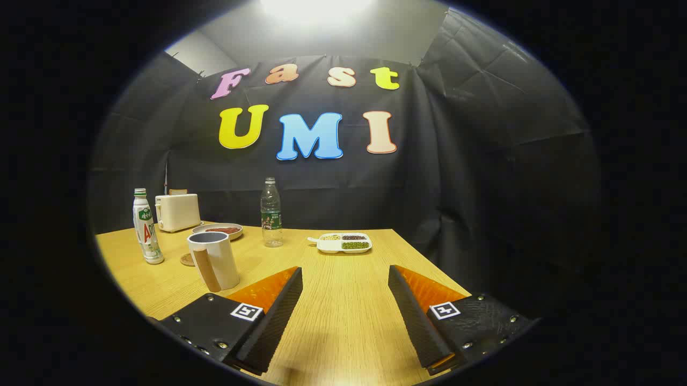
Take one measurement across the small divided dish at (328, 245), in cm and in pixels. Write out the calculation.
True span ~ 14.8 cm
Edge pixels: (316, 243), (371, 242)
Span in pixels = sqrt((371 - 316)**2 + (243 - 242)**2) = 55 px
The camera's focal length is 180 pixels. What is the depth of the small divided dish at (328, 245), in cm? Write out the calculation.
Depth = focal length * true span / span in pixels = 180 * 14.8 / 55 = 48.4 cm
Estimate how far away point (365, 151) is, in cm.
83.4
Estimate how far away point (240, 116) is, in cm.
78.7
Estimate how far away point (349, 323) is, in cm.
16.7
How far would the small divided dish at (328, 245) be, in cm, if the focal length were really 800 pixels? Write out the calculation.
Depth = focal length * true span / span in pixels = 800 * 14.8 / 55 = 215.3 cm
